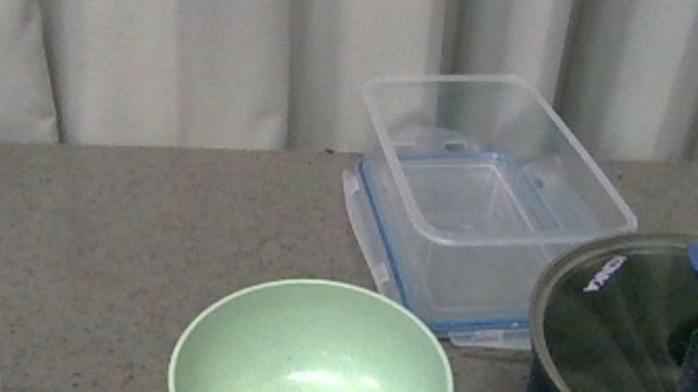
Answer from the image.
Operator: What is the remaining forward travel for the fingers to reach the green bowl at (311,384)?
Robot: ~10.1 inches
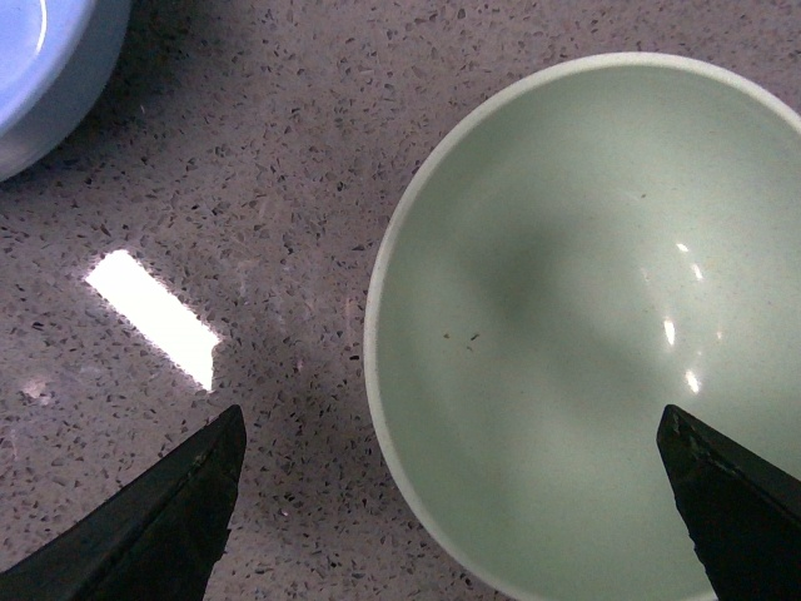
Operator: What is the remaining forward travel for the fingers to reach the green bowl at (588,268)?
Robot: ~2.9 inches
